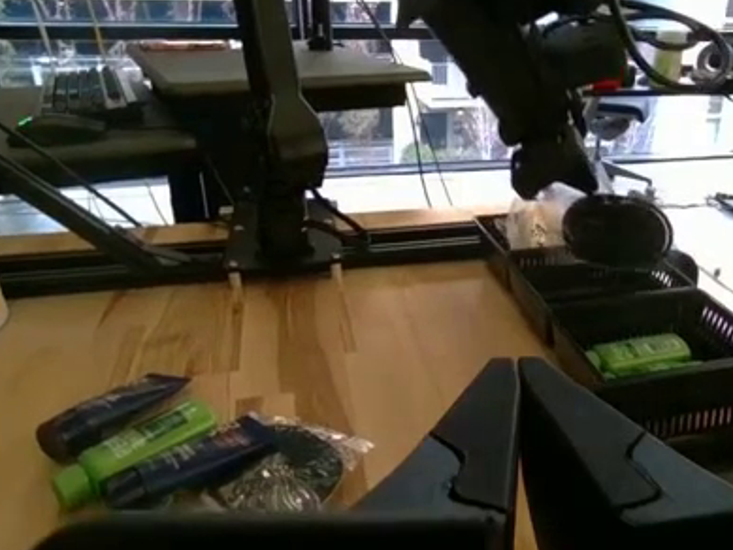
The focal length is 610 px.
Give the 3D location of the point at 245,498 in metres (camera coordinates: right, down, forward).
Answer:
(-0.072, 0.138, 0.396)

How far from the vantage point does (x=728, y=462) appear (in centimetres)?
39.5

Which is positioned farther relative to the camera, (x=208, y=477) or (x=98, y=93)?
(x=98, y=93)

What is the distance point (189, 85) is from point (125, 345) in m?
0.552

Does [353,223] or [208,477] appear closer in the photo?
[208,477]

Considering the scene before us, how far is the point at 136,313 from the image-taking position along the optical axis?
0.636 metres

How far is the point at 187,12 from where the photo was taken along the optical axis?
3315 millimetres

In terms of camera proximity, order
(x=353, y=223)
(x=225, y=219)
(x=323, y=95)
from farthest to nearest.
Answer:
1. (x=323, y=95)
2. (x=225, y=219)
3. (x=353, y=223)

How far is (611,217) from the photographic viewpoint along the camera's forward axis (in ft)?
1.582

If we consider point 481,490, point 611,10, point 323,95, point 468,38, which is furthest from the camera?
point 323,95

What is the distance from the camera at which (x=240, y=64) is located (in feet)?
3.752

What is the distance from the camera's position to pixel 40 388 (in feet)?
1.735

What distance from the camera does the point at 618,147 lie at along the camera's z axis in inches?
143.61

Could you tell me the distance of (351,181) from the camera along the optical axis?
11.767 feet

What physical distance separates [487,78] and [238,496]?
0.328m

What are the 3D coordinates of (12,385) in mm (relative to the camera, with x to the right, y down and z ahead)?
(-276, 87, 534)

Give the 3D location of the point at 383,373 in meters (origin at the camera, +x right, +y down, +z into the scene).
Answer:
(0.016, 0.083, 0.519)

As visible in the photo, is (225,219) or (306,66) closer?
(225,219)

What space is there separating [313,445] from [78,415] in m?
0.161

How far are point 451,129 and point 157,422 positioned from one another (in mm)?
3315

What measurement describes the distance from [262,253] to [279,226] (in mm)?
37

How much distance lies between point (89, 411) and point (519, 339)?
0.347 m

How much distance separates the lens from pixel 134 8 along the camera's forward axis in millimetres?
3299
